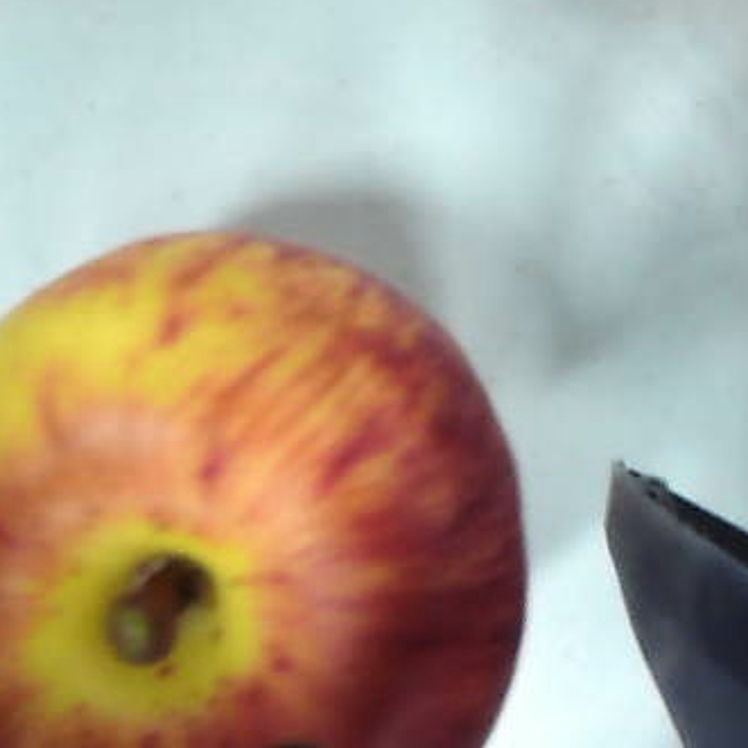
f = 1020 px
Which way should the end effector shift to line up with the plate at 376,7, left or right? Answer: right
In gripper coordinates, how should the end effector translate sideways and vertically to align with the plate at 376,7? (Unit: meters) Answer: right: 0.014 meters, up: 0.058 meters
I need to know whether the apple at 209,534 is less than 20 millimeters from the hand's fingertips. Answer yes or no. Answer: no
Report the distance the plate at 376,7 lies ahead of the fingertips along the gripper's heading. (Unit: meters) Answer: 0.036 meters
